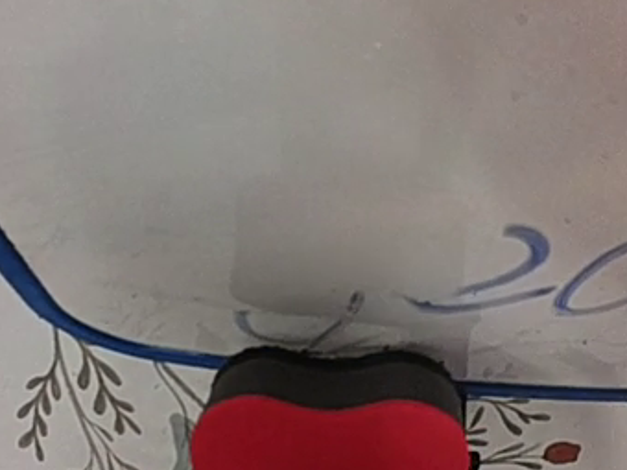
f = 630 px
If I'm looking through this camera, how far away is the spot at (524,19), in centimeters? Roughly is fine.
4 cm
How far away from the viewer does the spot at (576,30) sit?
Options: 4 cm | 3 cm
4 cm
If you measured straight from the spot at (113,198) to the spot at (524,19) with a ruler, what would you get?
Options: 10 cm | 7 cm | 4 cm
4 cm
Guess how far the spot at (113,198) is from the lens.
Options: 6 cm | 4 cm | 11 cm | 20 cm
6 cm
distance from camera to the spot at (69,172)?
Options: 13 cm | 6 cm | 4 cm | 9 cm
6 cm
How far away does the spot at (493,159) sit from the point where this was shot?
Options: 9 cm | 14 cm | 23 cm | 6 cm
6 cm
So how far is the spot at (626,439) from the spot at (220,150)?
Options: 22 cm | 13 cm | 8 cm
13 cm
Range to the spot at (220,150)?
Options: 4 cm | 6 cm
6 cm
